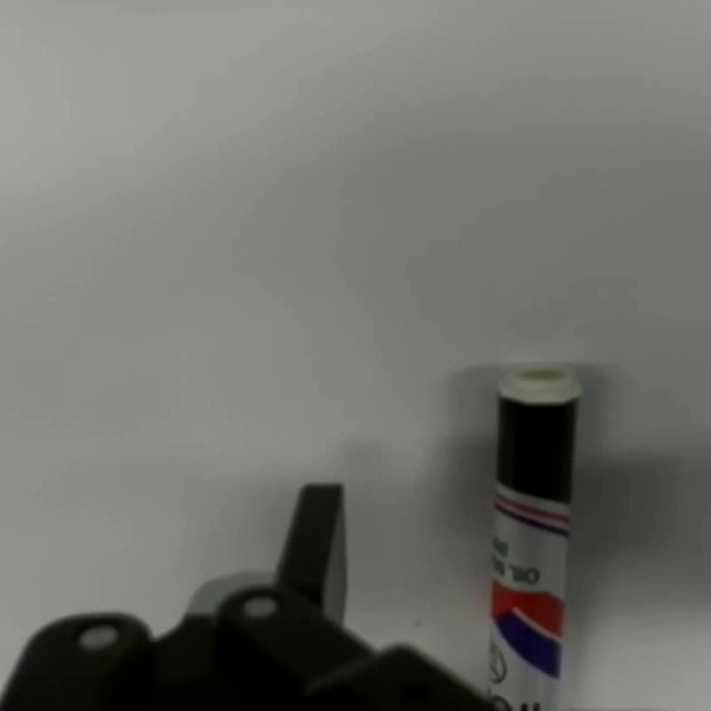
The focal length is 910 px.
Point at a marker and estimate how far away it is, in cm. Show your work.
Pixel: (537, 390)
Opposite edges: (491, 542), (567, 545)
Size in pixels = √((567 - 491)² + (545 - 542)²) = 76 px
True size ≈ 1.5 cm
Distance from the camera = focal length × true size / size in pixels = 910 × 1.5 / 76 = 18.0 cm
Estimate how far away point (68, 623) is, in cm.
10.8
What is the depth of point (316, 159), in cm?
17.5
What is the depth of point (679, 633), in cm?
20.4
